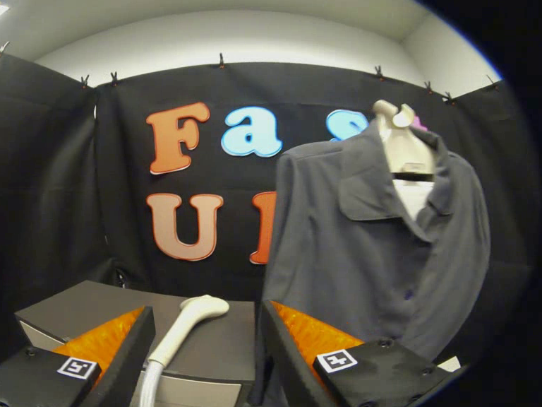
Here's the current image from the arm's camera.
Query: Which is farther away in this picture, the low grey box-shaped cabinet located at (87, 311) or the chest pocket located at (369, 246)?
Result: the low grey box-shaped cabinet
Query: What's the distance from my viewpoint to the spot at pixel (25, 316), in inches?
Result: 9.0 inches
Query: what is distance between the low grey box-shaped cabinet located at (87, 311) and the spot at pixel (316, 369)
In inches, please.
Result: 23.1 inches
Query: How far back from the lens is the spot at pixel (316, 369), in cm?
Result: 6.7 centimeters
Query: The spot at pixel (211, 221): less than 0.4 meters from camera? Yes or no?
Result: no
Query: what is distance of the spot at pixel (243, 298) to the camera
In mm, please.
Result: 949 millimeters
